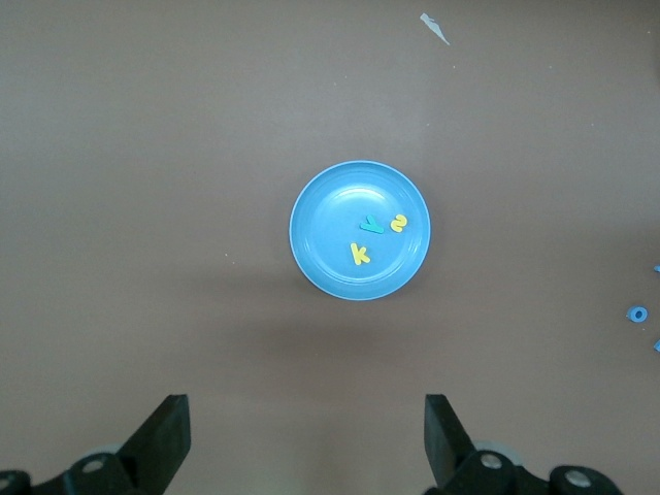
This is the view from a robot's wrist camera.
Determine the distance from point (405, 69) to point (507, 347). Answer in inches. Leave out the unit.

17

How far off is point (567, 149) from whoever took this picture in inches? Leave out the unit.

22

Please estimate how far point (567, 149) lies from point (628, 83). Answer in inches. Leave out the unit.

5

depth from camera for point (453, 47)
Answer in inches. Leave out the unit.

22

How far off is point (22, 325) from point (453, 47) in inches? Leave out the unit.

30

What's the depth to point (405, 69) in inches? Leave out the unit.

22

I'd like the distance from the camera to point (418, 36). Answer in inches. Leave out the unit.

21

